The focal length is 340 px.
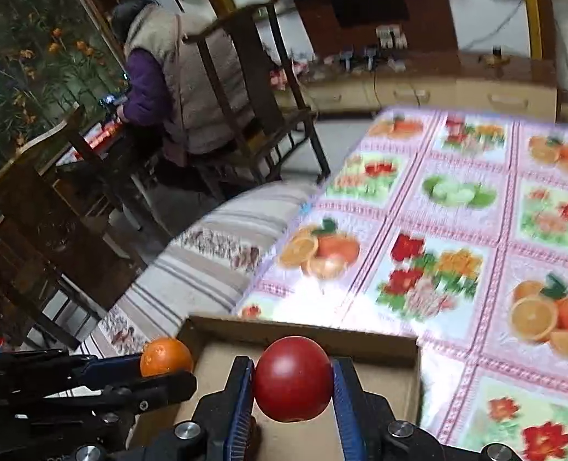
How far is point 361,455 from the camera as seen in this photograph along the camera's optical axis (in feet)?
0.214

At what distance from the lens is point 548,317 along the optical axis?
0.211 meters

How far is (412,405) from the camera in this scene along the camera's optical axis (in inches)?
7.41

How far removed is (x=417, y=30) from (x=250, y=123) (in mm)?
1506

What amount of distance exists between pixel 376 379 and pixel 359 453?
18.7cm

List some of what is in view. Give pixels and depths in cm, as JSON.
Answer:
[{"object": "tomato", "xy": [293, 378], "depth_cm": 10.6}]

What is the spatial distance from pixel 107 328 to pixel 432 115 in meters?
0.764

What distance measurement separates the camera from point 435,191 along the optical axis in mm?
357

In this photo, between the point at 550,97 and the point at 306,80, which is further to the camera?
the point at 306,80

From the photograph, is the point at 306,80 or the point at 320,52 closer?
the point at 306,80

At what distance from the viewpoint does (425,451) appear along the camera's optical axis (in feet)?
0.204

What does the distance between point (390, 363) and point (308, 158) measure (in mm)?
1706

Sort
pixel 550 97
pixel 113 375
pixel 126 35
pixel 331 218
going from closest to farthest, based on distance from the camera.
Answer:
pixel 113 375, pixel 331 218, pixel 126 35, pixel 550 97

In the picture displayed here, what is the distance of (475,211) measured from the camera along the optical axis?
31.8 cm

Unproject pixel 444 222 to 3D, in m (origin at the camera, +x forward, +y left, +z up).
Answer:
(0.322, -0.166, 0.012)

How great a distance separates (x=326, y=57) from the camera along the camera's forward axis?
2.371m

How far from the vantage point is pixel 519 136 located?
372 millimetres

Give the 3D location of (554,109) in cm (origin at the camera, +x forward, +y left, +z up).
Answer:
(127.6, -140.5, 71.5)
